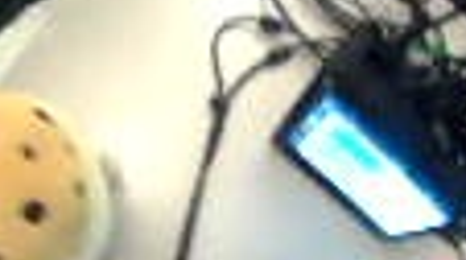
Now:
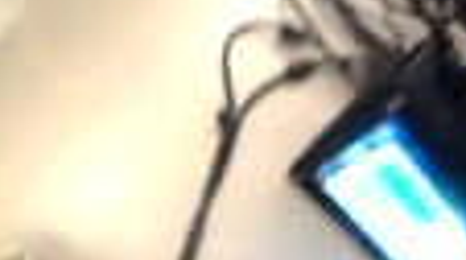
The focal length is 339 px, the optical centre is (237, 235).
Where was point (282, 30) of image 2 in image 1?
[262, 22]
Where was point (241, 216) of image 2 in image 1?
[232, 180]
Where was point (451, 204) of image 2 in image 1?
[387, 154]
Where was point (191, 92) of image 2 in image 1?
[187, 82]
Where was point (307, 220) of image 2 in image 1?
[289, 179]
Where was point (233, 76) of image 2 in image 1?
[221, 65]
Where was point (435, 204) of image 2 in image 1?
[375, 156]
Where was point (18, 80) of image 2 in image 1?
[44, 84]
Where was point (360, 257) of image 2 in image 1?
[340, 211]
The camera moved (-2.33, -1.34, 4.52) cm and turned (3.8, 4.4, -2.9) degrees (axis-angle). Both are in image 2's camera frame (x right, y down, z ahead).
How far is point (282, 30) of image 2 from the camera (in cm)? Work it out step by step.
Same point in image 1: (262, 22)
Lens distortion: too large to triangulate
Depth by eye: about 23.2 cm
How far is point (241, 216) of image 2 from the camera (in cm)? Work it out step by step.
Same point in image 1: (232, 180)
Lens distortion: small
Without the rotation = (232, 180) rotated by (-3.8, -4.4, 2.9) degrees = (208, 202)
Shift in x = 208 - 241 = -33 px
Pixels from centre = 208 - 237 = -29 px
Depth = (focal length * move right - pixels from centre * move ahead) / shift = (339 * (-2.33) - (-29) * 4.52) / (-33) = (-789.87 - (-131.08)) / (-33) = -658.79 / (-33) = 20.0 cm
